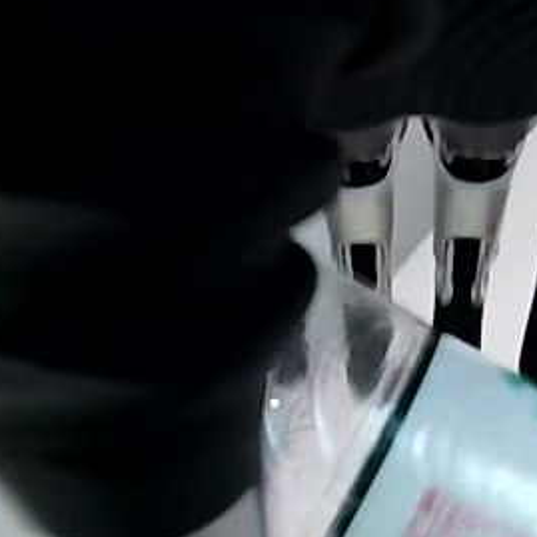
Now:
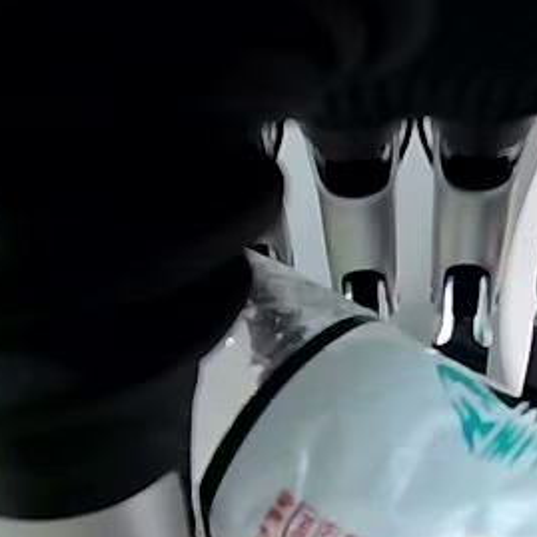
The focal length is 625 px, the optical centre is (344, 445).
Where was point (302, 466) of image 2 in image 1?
moved
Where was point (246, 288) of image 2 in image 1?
on the gripper
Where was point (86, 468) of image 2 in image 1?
on the gripper
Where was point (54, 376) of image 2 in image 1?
on the gripper
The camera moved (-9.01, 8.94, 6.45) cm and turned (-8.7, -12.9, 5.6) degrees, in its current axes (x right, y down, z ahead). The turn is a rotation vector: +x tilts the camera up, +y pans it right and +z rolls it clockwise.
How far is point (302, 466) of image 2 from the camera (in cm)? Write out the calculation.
Match in image 1: it moved, so can't triangulate
Depth ≈ 9.2 cm
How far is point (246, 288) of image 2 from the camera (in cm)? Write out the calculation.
Match in image 1: it moves with the camera, so can't triangulate
Depth ≈ 7.0 cm
